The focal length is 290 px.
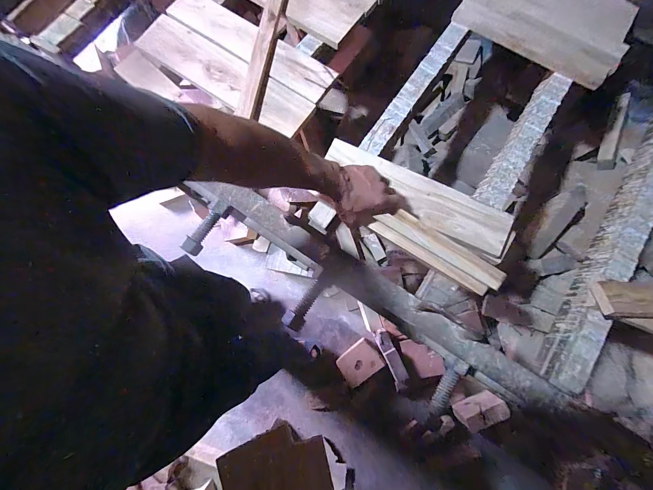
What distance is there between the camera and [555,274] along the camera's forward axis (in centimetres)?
115.8

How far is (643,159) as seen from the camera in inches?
29.40

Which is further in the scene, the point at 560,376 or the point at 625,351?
the point at 625,351

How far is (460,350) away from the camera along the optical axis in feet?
1.774

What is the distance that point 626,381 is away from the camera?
1.080 m

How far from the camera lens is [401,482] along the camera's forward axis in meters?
1.141

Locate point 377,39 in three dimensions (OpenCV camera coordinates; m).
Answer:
(0.210, -0.850, 1.204)

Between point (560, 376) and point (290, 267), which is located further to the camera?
point (290, 267)

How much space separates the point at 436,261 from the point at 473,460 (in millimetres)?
1017

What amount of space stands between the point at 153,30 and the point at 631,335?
6.173ft

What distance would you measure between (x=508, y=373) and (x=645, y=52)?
1.171 meters

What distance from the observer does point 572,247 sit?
1139 mm

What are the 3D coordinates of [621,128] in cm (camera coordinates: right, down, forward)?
(105.5, -41.7, 104.2)

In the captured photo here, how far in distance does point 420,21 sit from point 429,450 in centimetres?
168.9

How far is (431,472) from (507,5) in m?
1.580

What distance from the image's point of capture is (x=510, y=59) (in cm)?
118.2

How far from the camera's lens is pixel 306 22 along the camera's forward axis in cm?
79.6

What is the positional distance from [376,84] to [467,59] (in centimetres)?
37.2

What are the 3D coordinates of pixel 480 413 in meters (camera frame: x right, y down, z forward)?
(0.578, 0.630, 1.090)

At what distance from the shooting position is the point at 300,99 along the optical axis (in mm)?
741

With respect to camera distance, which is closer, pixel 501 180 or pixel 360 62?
pixel 501 180
